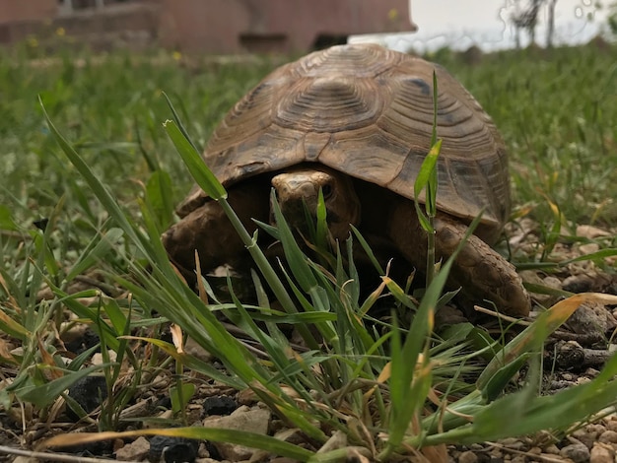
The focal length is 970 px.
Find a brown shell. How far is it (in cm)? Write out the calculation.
Location: (365, 130)
Edge pixels: (229, 112), (504, 148)
Size in pixels = sqrt((504 - 229)^2 + (148 - 112)^2) = 277 px
Actual size ≈ 12.4 cm
Depth = focal length * actual size / size in pixels = 970 * 12.4 / 277 = 43.4 cm
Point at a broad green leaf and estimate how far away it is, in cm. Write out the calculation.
Location: (195, 163)
Edge pixels: (166, 120), (220, 198)
Size in pixels = sqrt((220 - 166)^2 + (198 - 120)^2) = 95 px
Actual size ≈ 3.1 cm
Depth = focal length * actual size / size in pixels = 970 * 3.1 / 95 = 31.7 cm
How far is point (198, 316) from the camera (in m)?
0.30
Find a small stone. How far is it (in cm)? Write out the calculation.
Location: (239, 424)
Edge pixels: (216, 448), (266, 410)
Size in pixels = sqrt((266 - 216)^2 + (448 - 410)^2) = 63 px
Actual size ≈ 2.1 cm
Depth = focal length * actual size / size in pixels = 970 * 2.1 / 63 = 32.3 cm
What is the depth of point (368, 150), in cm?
41.3
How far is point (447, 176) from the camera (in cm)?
41.8
